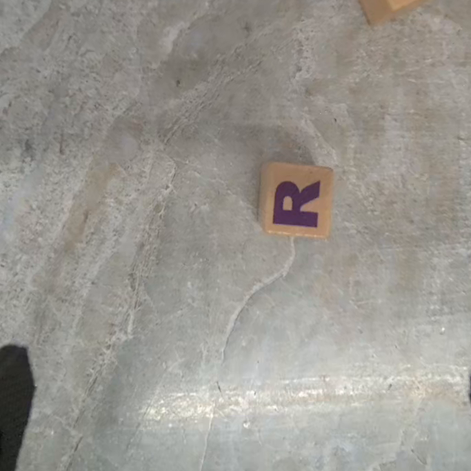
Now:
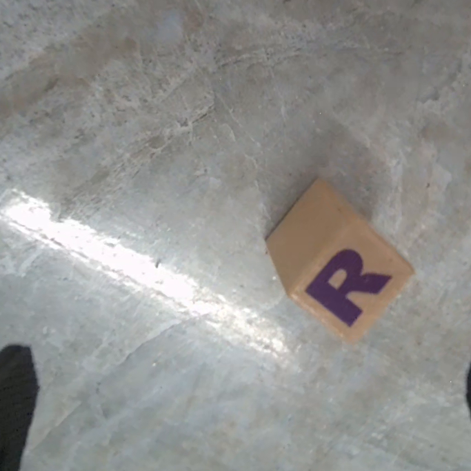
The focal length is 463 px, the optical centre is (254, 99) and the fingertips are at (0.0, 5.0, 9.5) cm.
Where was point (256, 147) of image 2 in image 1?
[215, 171]
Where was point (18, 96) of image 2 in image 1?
[73, 234]
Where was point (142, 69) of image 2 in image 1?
[126, 174]
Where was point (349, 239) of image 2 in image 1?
[278, 176]
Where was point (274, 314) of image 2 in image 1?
[297, 265]
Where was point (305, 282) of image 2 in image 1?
[270, 219]
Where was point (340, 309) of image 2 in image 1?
[303, 220]
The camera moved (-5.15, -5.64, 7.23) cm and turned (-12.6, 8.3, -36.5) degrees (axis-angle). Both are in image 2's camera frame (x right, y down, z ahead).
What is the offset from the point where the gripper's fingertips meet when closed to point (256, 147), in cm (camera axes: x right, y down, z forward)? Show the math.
Match in image 1: (215, 171)
Lens distortion: small
With the camera's turn undone = (215, 171) rotated by (12.6, -8.3, 36.5) degrees = (146, 16)
Parallax in y = 16 - 147 = -131 px
Pixels from centre = 16 - 99 = -83 px
Depth = (focal length * move down - pixels from centre * move ahead) / parallax = (463 * (-5.64) - (-83) * 7.23) / (-131) = (-2611.32 - (-600.09)) / (-131) = -2011.23 / (-131) = 15.4 cm
Right of the camera = (x - centre x) * depth / focal length = (256 - 254) * 15.4 / 463 = 0.1 cm
Down from the camera = (y - centre y) * depth / focal length = (147 - 99) * 15.4 / 463 = 1.6 cm
Offset = (right, down, depth) - fingertips = (0.1, 1.6, 15.4) - (0.0, 5.0, 9.5) = (0.1, -3.4, 5.9) cm
Between the fingers? no
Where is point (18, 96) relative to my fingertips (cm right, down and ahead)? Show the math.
Match in image 1: (73, 234)
Lens distortion: small, but non-square pixels can throw off triangulation
Depth by eye: about 13.3 cm
Right of the camera = (x - centre x) * depth / focal length = (18 - 254) * 13.3 / 463 = -6.8 cm
Down from the camera = (y - centre y) * depth / focal length = (96 - 99) * 13.3 / 463 = -0.1 cm
Offset = (right, down, depth) - fingertips = (-6.8, -0.1, 13.3) - (0.0, 5.0, 9.5) = (-6.8, -5.1, 3.8) cm
Between the fingers? no
